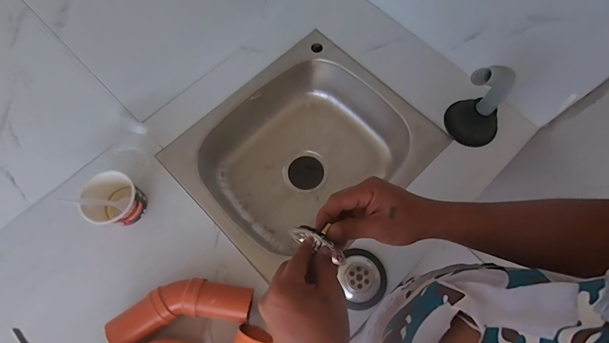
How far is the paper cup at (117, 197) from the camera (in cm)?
62.7
